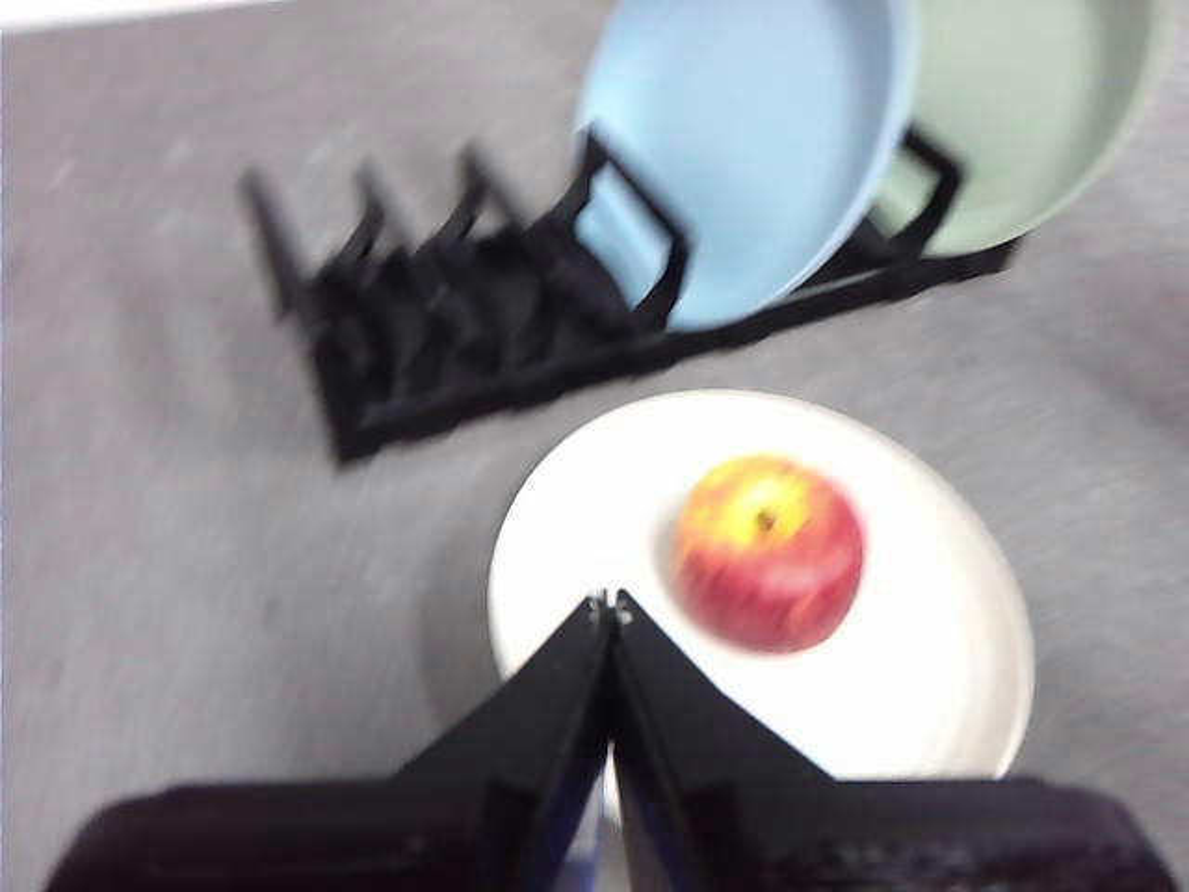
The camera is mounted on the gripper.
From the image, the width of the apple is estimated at 7 centimetres.
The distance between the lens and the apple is 30 centimetres.
